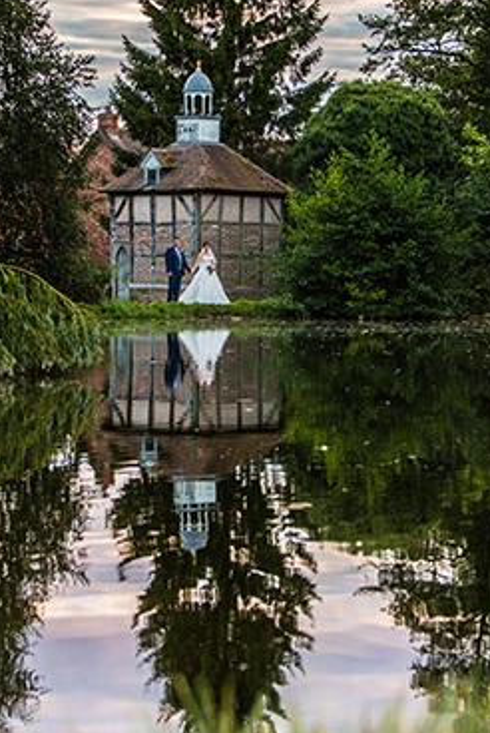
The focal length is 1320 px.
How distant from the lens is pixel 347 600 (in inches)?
206

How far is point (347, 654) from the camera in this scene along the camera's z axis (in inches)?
176

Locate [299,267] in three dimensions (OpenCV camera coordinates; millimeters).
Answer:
(1319, -2379, 31856)

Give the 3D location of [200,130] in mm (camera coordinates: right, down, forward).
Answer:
(-1484, -7832, 43545)

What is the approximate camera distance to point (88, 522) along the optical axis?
676cm

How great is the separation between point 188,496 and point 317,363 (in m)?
11.0

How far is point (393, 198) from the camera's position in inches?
1219

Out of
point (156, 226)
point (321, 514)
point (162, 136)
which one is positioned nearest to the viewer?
point (321, 514)

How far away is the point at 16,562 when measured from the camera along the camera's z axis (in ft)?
18.8

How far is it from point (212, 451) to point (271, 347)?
12817mm

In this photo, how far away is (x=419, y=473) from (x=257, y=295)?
108 feet

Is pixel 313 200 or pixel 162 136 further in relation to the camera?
pixel 162 136

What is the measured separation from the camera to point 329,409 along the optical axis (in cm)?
1244

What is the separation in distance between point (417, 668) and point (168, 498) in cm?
342

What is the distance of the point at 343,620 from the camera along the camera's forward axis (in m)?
4.92

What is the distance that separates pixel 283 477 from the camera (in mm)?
8330

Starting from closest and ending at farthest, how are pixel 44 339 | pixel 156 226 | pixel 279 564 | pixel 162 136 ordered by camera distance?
pixel 279 564, pixel 44 339, pixel 156 226, pixel 162 136

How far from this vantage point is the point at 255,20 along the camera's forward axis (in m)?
50.0

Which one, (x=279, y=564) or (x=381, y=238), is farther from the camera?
(x=381, y=238)

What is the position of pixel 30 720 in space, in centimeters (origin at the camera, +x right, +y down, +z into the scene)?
(-60, 99, 375)

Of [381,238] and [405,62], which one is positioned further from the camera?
[405,62]

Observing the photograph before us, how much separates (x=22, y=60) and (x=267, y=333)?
10.3 meters

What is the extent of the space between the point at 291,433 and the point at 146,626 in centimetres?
587
